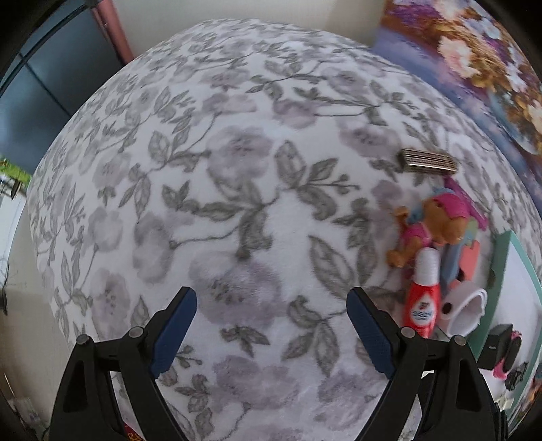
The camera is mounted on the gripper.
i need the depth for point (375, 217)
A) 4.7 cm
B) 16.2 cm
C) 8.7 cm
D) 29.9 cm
B)
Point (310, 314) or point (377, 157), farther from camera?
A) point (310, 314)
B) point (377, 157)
B)
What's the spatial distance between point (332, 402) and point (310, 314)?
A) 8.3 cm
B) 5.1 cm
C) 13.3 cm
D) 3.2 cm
A)
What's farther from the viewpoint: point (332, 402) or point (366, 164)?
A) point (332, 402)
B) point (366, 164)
B)
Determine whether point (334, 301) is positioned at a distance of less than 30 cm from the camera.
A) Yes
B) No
A)
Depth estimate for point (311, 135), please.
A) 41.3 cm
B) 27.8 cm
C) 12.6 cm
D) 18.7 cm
D)
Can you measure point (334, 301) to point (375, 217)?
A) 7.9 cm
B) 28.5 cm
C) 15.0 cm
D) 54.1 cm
A)
